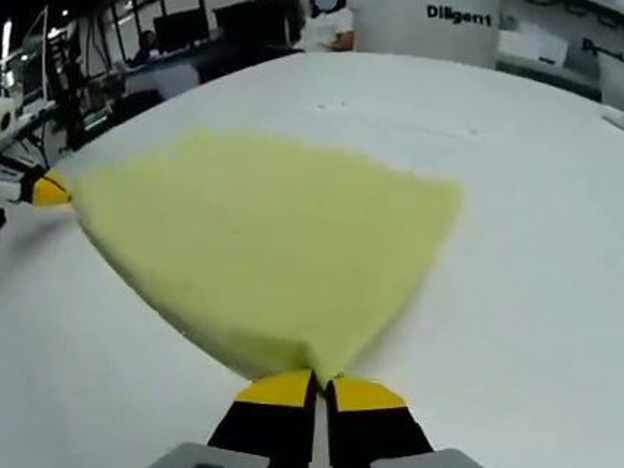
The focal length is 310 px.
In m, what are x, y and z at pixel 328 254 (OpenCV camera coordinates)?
(0.011, 0.013, 0.193)

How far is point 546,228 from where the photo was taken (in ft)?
0.661

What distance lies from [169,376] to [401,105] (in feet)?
1.492

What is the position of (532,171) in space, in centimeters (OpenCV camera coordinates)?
(24.0, -6.8, 26.7)

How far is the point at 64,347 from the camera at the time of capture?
0.522 ft

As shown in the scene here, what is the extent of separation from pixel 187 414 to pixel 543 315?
211mm

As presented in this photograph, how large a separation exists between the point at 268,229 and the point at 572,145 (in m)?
0.442

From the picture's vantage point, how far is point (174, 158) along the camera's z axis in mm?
351

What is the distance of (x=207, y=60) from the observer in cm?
185.4

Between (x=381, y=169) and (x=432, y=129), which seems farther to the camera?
(x=432, y=129)

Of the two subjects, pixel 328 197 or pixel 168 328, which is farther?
pixel 328 197

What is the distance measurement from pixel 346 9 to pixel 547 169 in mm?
2058

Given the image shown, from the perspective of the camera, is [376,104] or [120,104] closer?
[376,104]

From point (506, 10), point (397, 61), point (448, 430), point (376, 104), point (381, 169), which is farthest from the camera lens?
point (506, 10)

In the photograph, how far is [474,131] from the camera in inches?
13.62

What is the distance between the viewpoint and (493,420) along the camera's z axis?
0.109 metres

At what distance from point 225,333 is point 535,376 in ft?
0.565

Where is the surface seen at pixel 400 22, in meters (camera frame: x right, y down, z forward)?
(0.720, -1.738, 2.022)

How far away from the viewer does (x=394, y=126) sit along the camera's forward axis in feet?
1.214

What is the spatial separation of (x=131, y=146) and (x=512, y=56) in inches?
76.25

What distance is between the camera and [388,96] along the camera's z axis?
0.470m

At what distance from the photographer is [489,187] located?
0.822ft

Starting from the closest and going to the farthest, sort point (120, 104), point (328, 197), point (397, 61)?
point (328, 197) → point (397, 61) → point (120, 104)
